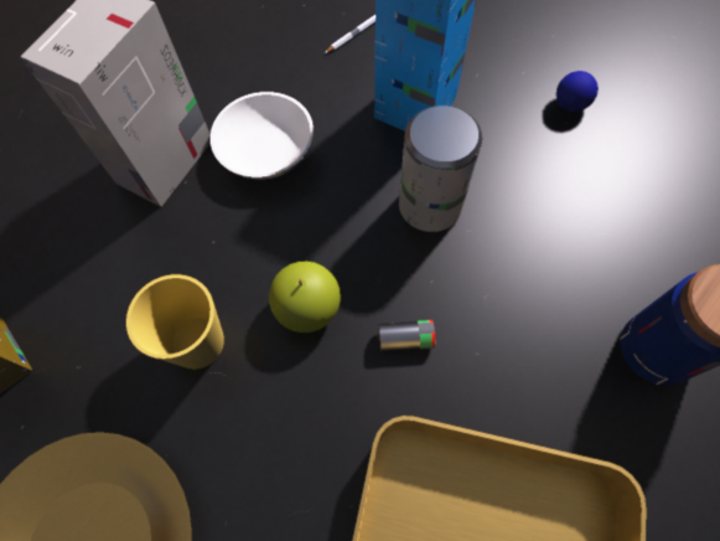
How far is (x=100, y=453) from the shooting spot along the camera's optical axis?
48.2 centimetres

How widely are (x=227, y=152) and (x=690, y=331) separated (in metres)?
0.47

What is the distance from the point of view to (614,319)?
21.23 inches

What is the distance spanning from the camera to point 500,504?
0.47 m

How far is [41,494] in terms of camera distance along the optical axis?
18.69 inches

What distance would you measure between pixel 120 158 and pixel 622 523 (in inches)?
21.25

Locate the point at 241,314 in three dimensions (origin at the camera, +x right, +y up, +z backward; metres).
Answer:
(-0.117, -0.043, -0.548)

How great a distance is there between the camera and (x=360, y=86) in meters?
0.66

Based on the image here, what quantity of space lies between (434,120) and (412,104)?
0.11 metres

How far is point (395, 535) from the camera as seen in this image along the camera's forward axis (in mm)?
464

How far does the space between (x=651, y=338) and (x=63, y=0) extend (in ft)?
2.61

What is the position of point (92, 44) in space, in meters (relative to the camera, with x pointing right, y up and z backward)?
(-0.215, 0.182, -0.444)

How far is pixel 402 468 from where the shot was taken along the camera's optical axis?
19.10 inches

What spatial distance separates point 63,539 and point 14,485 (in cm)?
6.2

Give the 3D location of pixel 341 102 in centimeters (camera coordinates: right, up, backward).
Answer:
(-2.2, 19.5, -65.1)

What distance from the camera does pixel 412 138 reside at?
18.89 inches

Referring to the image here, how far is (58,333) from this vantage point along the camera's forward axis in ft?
1.78
